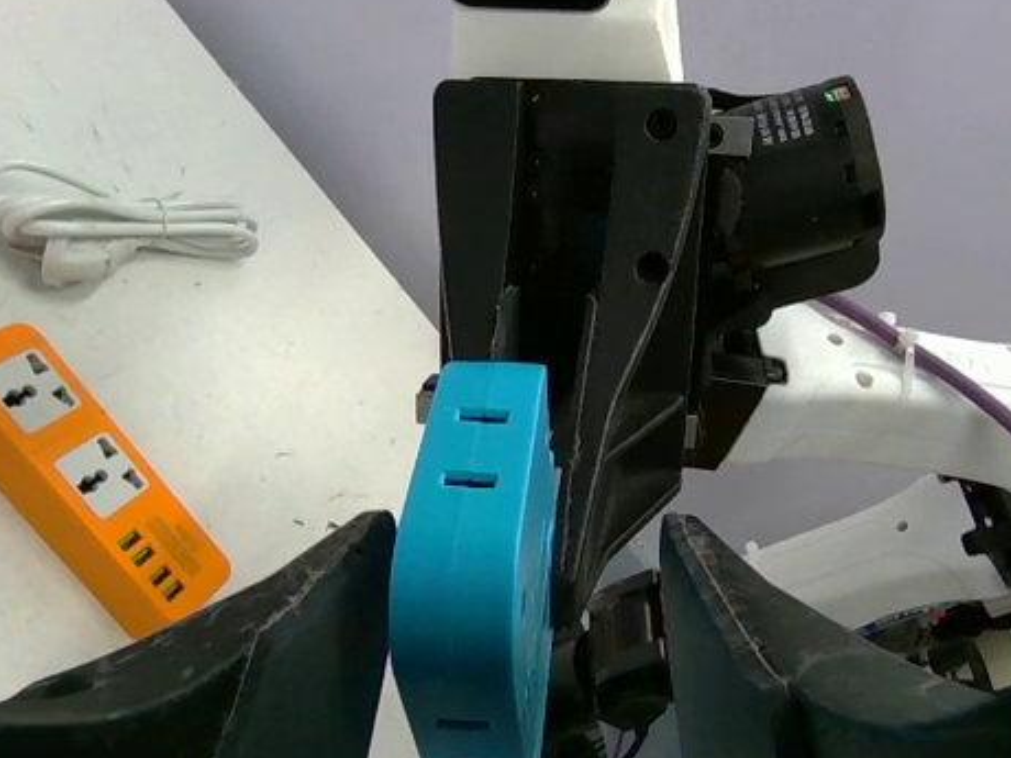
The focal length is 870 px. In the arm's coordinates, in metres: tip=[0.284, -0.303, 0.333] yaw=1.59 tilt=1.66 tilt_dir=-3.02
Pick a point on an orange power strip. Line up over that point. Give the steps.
Orange power strip: pixel (5, 392)
Where the gripper would land: left of the image
Gap right in the image ~ -0.050 m, after correcting for the viewing angle (in raw pixels, the point is right of the landing spot)
Gap up in the image ~ 0.194 m
Image right, in the arm's axes = (cos(yaw), sin(yaw)) = (cos(1.59), sin(1.59)) = (-0.019, 1.000)
Image up, in the arm's axes = (-sin(yaw), cos(yaw)) = (-1.000, -0.019)
Move = gap right * image right + gap up * image up = -0.050 * (-0.019, 1.000) + 0.194 * (-1.000, -0.019) = (-0.193, -0.054) m
New position = tip + move = (0.284, -0.303) + (-0.193, -0.054) = (0.091, -0.357) m
Length of the move = sqrt((-0.193)**2 + (-0.054)**2) = 0.200 m
Lined up before the move (within 0.02 m)? 0.200 >= 0.02, so no
